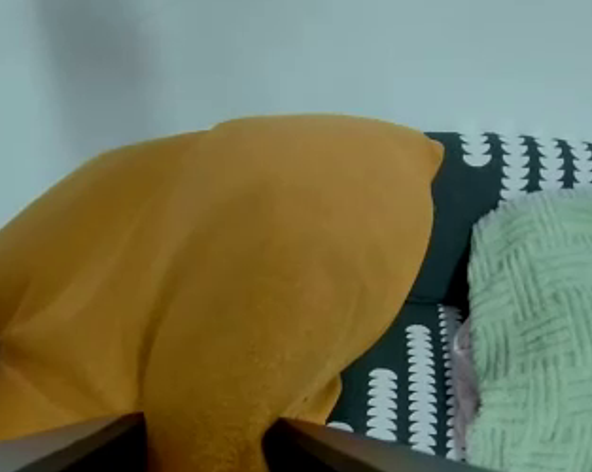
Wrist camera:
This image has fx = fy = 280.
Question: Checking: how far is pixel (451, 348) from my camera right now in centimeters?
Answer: 59.3 centimetres

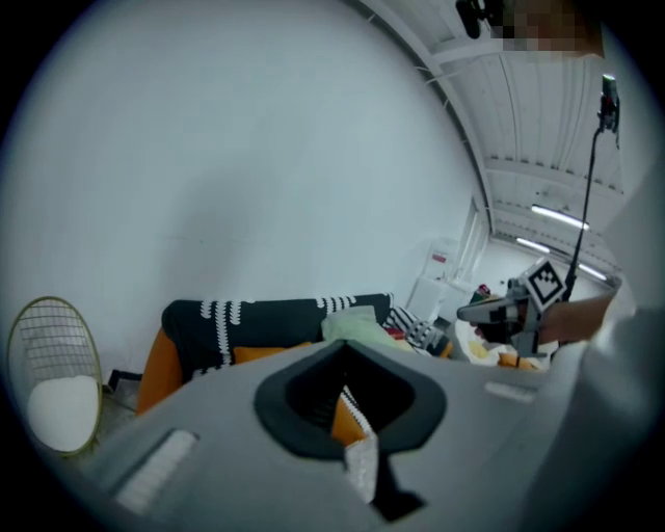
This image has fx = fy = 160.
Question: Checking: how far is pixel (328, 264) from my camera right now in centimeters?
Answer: 107.4 centimetres

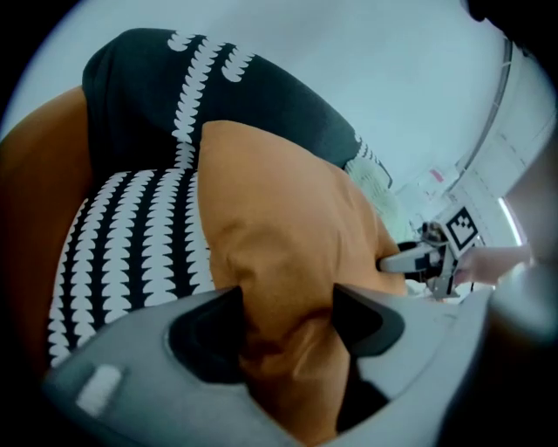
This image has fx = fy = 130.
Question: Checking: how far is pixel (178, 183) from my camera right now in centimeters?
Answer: 28.9 centimetres

